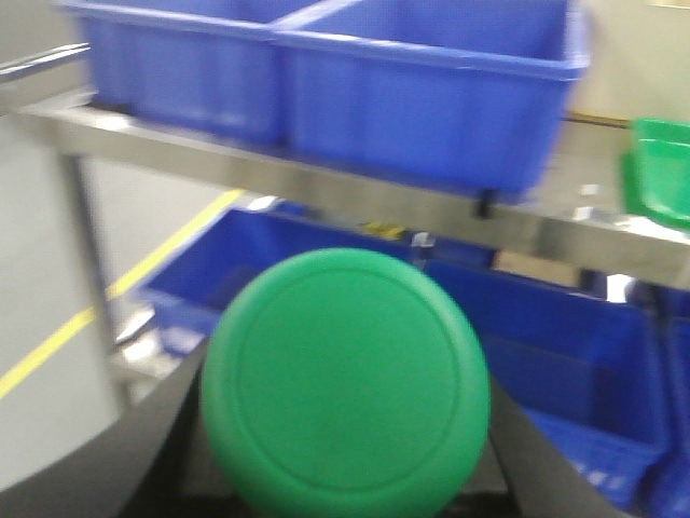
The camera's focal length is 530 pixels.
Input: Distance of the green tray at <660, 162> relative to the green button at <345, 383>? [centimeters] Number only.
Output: 82.4
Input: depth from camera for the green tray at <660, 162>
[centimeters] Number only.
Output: 75.3
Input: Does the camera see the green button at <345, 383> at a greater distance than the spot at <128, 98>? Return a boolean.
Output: False
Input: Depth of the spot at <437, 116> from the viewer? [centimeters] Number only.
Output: 63.0
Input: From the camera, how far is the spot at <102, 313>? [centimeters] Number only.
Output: 101.0
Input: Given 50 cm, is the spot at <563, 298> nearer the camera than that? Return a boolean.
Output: False
